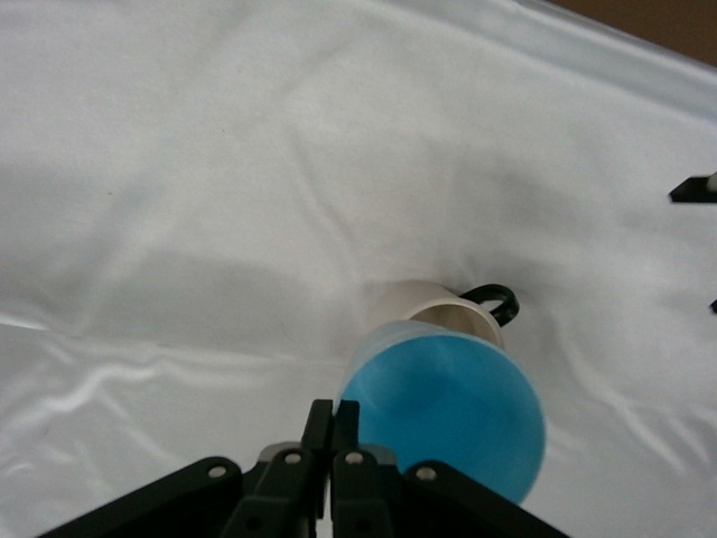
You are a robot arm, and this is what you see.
The blue cup near <449, 414> — depth (cm)? Format: JSON
=> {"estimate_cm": 21.7}
The surface at <94, 260> — depth (cm)? Format: JSON
=> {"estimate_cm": 34.8}
The surface at <685, 65> — depth (cm)? Format: JSON
=> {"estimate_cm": 38.7}
The surface at <686, 221> — depth (cm)? Format: JSON
=> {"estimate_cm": 41.8}
The surface at <371, 178> — depth (cm)? Format: JSON
=> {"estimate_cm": 36.9}
The surface at <685, 432> — depth (cm)? Format: JSON
=> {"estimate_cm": 46.3}
Where along the depth axis is the surface at <522, 373>, counting from the camera (cm)? Format: JSON
=> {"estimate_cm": 17.2}
